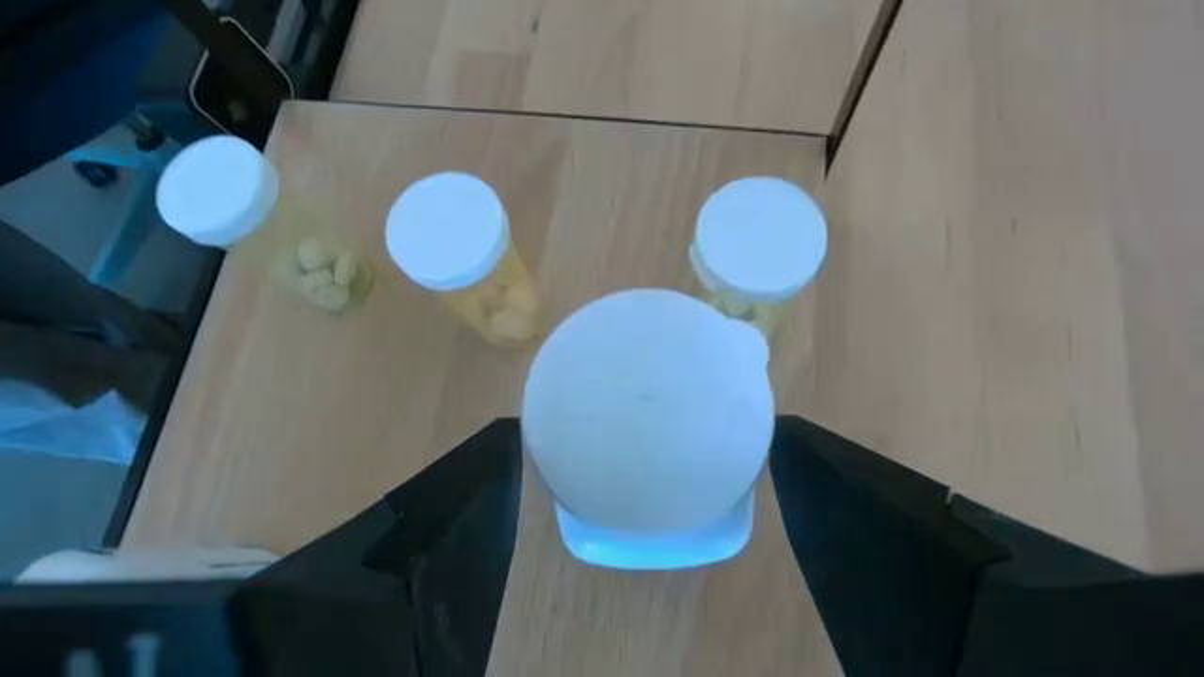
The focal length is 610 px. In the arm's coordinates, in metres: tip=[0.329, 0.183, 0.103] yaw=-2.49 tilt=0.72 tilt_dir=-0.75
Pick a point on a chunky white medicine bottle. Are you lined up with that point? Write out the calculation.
Chunky white medicine bottle: pixel (649, 424)
Where the gripper would land if lowered straight down: (659, 434)
Gap right in the image ≈ 0.000 m
Gap up in the image ≈ -0.002 m
Image right, in the arm's axes = (cos(yaw), sin(yaw)) = (cos(-2.49), sin(-2.49)) = (-0.795, -0.606)
Image up, in the arm's axes = (-sin(yaw), cos(yaw)) = (0.606, -0.795)
Move = gap right × image right + gap up × image up = 0.000 × (-0.795, -0.606) + (-0.002) × (0.606, -0.795) = (-0.001, 0.002) m
New position = tip + move = (0.329, 0.183) + (-0.001, 0.002) = (0.328, 0.185) m
Length of the move = √((-0.001)² + 0.002²) = 0.002 m
Lined up (within 0.02 m)? 0.002 < 0.02, so yes
